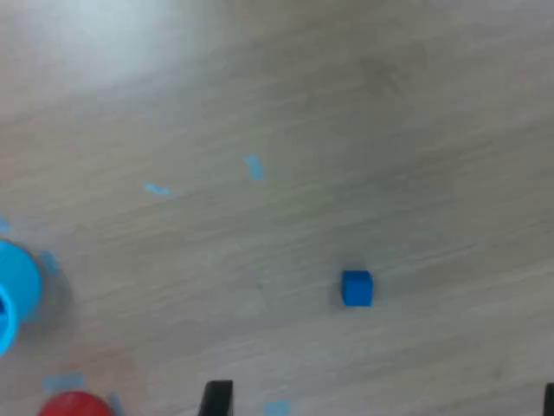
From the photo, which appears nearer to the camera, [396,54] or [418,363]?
[396,54]

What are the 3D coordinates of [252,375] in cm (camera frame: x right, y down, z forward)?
(-2.4, 17.1, 54.6)

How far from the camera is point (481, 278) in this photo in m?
0.514

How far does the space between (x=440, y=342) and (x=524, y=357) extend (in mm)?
87

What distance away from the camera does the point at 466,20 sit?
44.4cm

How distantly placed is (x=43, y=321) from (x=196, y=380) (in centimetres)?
16.2

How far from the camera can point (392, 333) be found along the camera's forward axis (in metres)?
0.532

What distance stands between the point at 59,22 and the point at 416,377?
0.472 m

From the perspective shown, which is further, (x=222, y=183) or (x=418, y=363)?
(x=418, y=363)

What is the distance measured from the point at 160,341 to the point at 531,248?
0.371 meters

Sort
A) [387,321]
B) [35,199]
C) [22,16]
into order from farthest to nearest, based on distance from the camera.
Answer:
[387,321] > [35,199] > [22,16]

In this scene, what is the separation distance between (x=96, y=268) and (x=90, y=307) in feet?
0.139

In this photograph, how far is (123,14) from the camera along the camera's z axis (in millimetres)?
442

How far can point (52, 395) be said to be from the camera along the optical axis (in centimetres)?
55.3

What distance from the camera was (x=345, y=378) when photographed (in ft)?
1.797

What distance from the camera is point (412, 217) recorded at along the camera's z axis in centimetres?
49.6

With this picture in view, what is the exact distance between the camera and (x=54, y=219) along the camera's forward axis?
49.6 centimetres

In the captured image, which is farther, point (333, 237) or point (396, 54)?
point (333, 237)

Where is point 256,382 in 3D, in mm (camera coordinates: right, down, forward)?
(-20, 178, 549)

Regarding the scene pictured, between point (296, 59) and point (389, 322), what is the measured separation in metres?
0.270

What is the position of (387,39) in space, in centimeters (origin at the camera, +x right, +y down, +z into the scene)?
(9.4, -14.3, 44.8)

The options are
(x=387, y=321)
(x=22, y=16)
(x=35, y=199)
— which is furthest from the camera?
(x=387, y=321)

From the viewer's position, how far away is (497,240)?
19.79 inches
